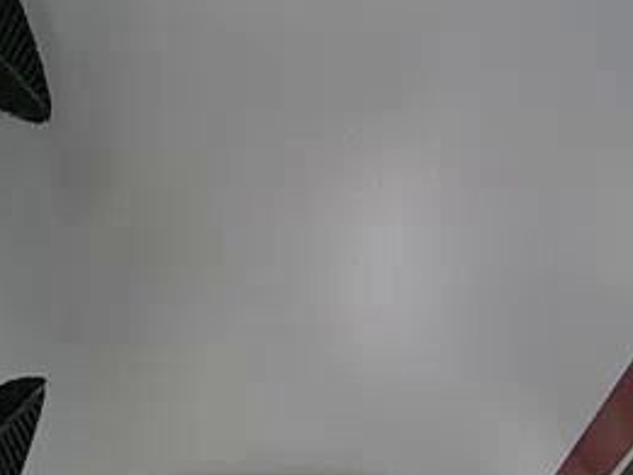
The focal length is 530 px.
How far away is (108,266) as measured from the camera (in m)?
0.21

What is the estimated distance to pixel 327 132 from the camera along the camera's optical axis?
0.710 feet

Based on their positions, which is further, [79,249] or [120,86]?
[79,249]

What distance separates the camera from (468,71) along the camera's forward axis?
22.9 cm

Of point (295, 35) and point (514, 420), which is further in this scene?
point (514, 420)

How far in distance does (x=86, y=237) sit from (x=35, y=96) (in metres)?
0.06

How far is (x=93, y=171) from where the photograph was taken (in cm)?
18.3

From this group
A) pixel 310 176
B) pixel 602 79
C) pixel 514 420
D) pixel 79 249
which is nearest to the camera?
pixel 79 249

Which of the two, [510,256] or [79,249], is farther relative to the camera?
[510,256]

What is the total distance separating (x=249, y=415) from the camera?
295mm

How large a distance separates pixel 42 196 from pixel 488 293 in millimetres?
248

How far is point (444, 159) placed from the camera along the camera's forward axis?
25.0 centimetres

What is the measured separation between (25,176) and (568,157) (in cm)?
25.5

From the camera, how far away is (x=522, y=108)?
0.831 feet

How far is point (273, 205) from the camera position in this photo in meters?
0.22

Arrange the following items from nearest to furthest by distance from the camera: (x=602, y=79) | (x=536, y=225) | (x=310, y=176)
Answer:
(x=310, y=176) → (x=602, y=79) → (x=536, y=225)

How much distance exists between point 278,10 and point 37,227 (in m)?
0.12

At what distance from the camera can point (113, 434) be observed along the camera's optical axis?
259mm

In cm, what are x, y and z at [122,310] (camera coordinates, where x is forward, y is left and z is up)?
(22.1, 8.4, -3.2)

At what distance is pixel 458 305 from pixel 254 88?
0.19m

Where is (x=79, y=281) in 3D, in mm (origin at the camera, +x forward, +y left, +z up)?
(204, 97, -18)

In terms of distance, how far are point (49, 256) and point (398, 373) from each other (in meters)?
0.22

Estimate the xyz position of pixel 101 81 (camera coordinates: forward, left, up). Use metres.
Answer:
(0.168, 0.072, 0.052)
